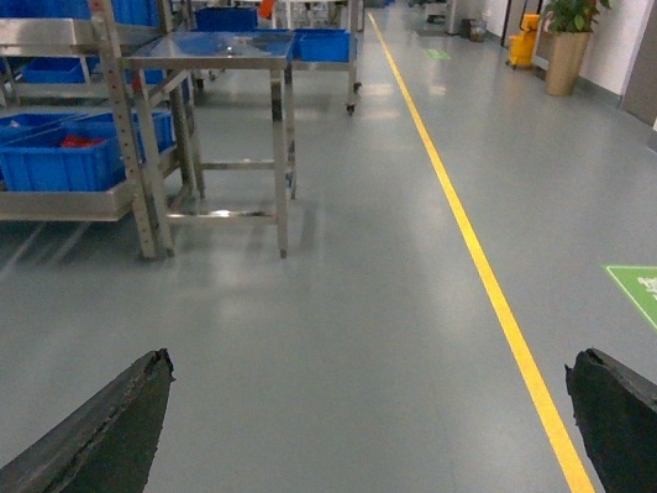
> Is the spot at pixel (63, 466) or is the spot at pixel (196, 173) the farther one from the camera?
spot at pixel (196, 173)
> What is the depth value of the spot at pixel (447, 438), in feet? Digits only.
4.1
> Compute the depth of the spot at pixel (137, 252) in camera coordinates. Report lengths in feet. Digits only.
6.7
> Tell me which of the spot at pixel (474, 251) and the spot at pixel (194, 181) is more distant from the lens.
spot at pixel (194, 181)
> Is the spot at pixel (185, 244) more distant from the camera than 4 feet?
Yes.
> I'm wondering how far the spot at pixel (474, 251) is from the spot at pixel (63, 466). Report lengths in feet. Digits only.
6.9
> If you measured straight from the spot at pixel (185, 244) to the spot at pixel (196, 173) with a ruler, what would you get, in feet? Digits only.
1.6
